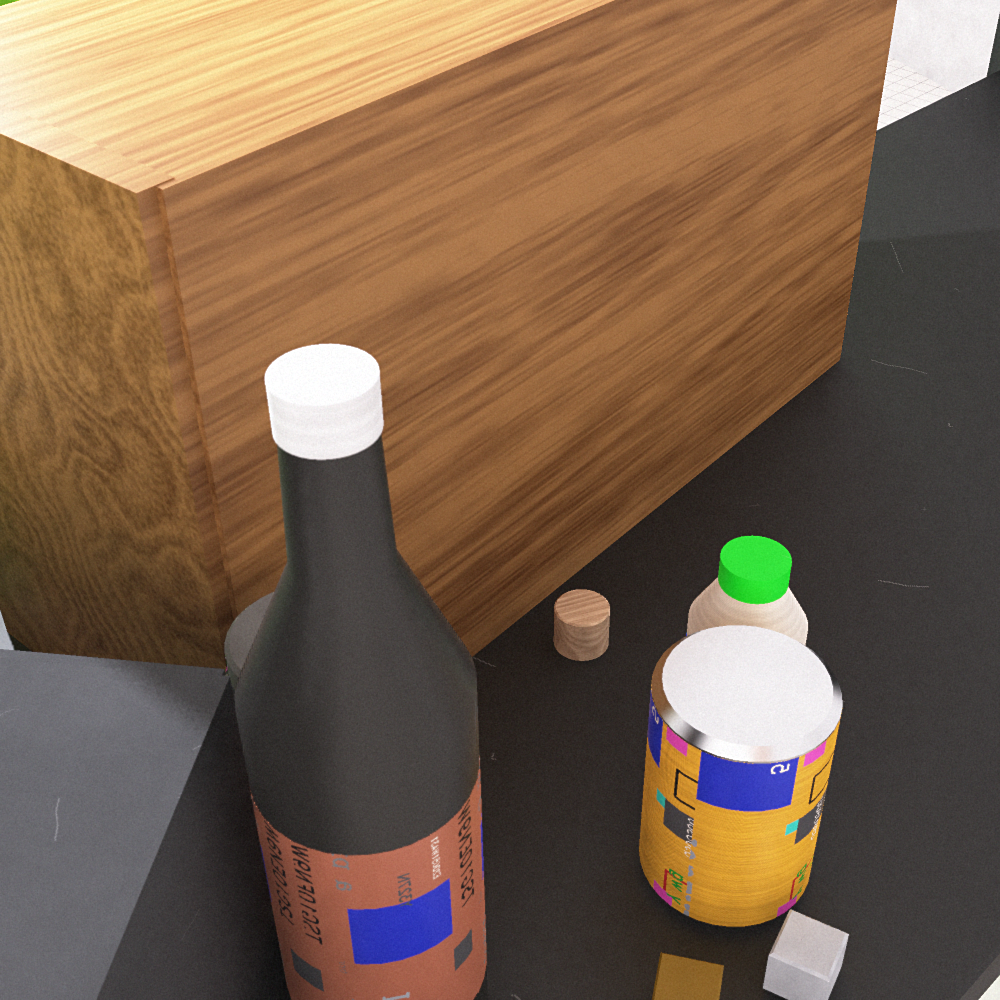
measured depth of pixel [638, 97] (cm) = 62.3
measured depth of the can located at [736, 773] (cm) = 51.4
measured depth of the bottle located at [359, 719] (cm) = 39.8
measured depth of the cylinder located at [581, 624] (cm) = 68.8
measured depth of the cube located at [805, 959] (cm) = 53.6
measured depth of pixel [72, 643] (cm) = 67.0
viewer distance to pixel [245, 858] (cm) = 49.3
